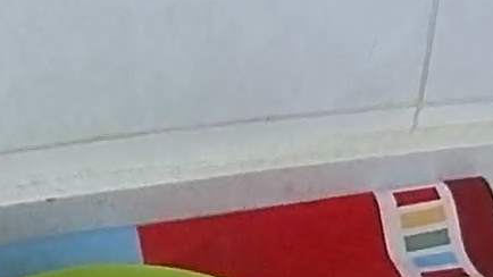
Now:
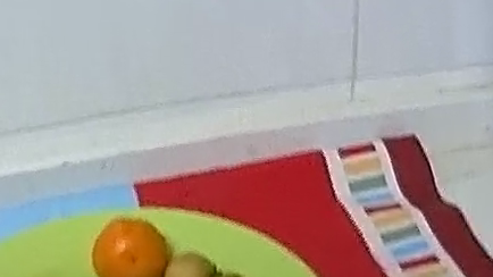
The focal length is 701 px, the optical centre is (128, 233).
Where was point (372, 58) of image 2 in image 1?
[442, 81]
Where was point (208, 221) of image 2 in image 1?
out of view
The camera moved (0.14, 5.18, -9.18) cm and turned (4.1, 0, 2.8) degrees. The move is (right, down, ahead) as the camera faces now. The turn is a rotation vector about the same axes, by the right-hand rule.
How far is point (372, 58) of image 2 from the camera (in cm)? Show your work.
In image 1: (442, 81)
Lens distortion: too large to triangulate
Depth by eye ≈ 43.8 cm
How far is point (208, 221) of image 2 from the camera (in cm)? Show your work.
In image 1: out of view, so can't triangulate
Depth by eye ≈ 39.8 cm
